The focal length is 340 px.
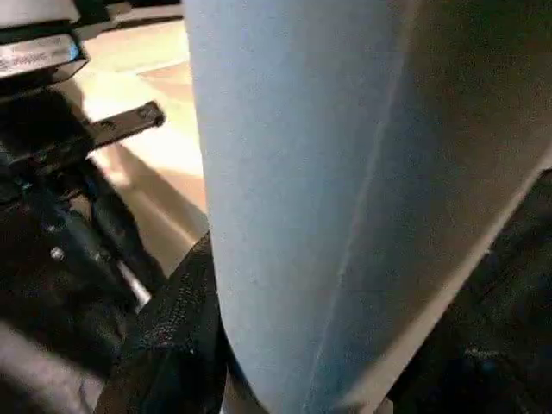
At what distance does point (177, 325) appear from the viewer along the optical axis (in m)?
0.07

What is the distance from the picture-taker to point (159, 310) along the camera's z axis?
75 millimetres

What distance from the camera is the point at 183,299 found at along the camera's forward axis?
7.7cm

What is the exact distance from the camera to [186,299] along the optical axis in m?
0.08

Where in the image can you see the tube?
(328, 191)

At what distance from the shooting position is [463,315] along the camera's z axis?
7.4cm

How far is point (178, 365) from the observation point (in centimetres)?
6.6

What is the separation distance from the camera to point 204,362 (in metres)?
0.07

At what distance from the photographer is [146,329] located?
2.79 inches
